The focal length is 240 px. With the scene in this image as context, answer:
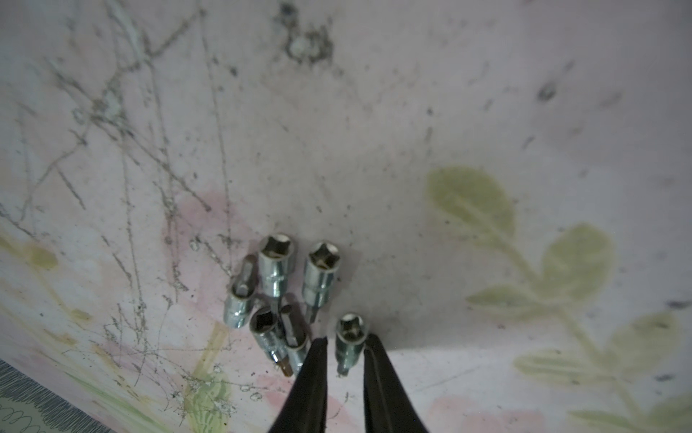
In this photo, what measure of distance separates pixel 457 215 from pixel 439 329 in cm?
4.3

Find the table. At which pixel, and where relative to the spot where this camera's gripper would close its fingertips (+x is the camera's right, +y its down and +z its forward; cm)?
(449,93), offset (2.1, -7.3, -4.7)

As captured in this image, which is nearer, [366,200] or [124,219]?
[366,200]

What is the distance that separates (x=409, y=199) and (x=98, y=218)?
12.4 centimetres

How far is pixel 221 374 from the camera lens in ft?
0.492

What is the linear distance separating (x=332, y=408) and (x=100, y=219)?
0.141m

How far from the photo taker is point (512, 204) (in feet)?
0.184

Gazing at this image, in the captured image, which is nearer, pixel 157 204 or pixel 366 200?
pixel 366 200

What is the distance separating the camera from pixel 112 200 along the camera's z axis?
92 mm

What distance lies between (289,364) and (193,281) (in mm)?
54

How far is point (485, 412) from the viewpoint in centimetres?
10.0

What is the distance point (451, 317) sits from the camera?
0.078 m

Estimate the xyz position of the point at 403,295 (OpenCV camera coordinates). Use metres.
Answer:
(0.020, 0.025, 0.079)

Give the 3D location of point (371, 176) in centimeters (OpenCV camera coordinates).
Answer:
(0.7, -0.8, 6.1)

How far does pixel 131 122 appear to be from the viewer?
71 millimetres

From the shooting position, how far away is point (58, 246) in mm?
120

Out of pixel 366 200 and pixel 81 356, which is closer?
pixel 366 200

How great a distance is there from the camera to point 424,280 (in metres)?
0.073
